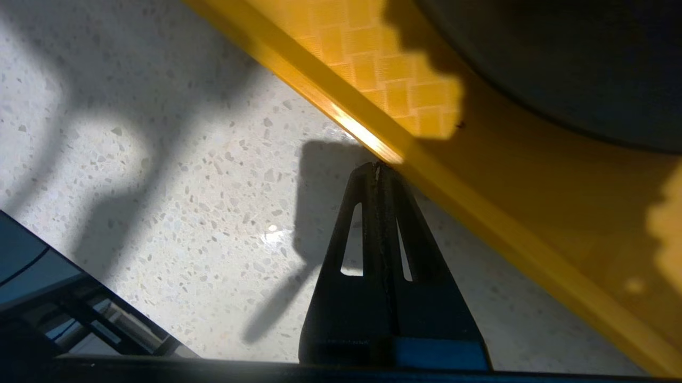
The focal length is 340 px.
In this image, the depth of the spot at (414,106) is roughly 0.12 metres.
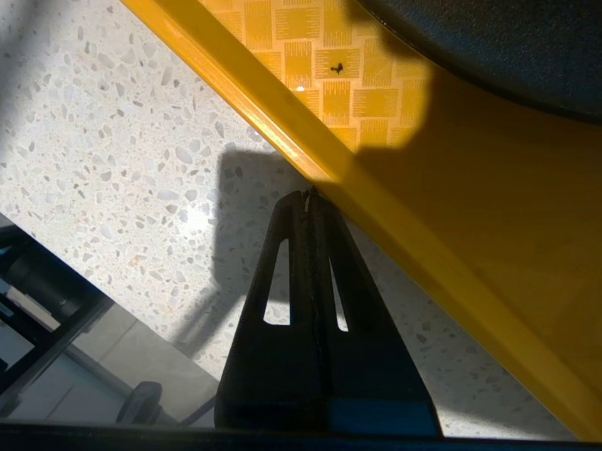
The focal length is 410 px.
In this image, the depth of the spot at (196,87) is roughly 0.11 metres.
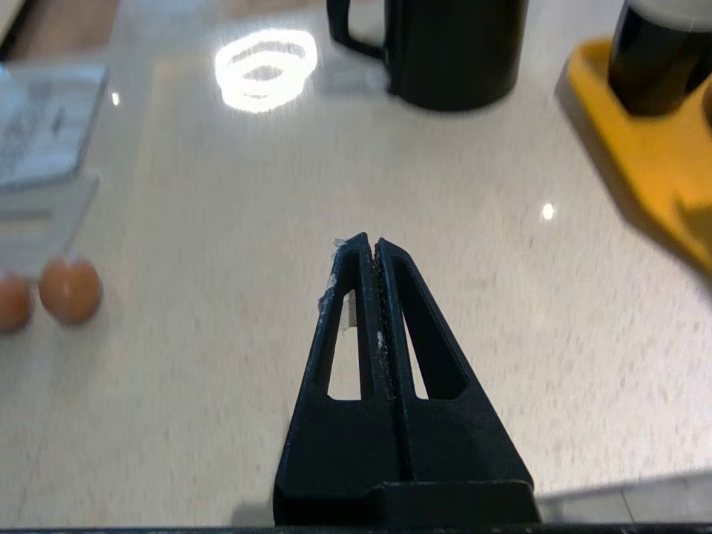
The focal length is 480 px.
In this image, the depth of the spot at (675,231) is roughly 0.37 metres.
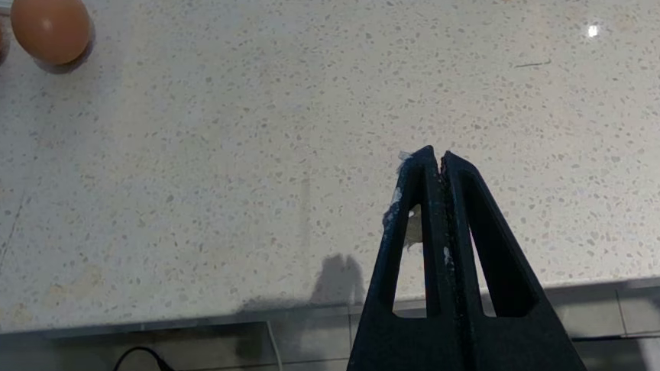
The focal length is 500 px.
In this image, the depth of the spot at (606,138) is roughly 0.30 metres.
